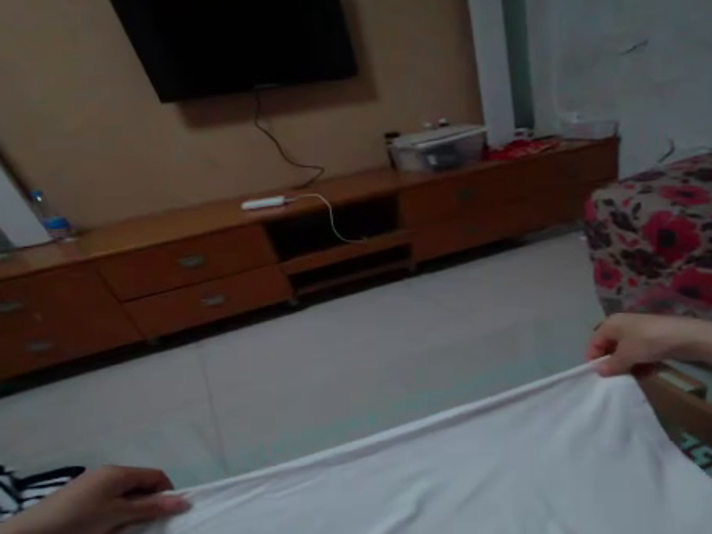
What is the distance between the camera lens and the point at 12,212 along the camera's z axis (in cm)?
177.6

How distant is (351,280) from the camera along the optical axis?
194.6 cm

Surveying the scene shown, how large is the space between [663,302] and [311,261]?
1128 millimetres

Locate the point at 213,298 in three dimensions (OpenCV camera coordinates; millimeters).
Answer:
(-480, 150, 1752)

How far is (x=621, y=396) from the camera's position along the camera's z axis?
1.362 feet

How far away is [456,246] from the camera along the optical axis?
1962 mm

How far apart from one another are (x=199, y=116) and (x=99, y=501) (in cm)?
182.5

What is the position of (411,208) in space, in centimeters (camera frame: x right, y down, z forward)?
(20.6, -27.6, 179.9)

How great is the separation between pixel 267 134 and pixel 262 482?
6.029ft

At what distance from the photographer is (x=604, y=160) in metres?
1.999

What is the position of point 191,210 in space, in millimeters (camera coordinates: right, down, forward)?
(-600, -273, 1937)

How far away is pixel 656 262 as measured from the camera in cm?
98.3

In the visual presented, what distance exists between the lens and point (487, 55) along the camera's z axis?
209.3cm

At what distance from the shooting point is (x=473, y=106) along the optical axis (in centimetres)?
229.0

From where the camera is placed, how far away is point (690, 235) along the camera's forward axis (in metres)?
0.892
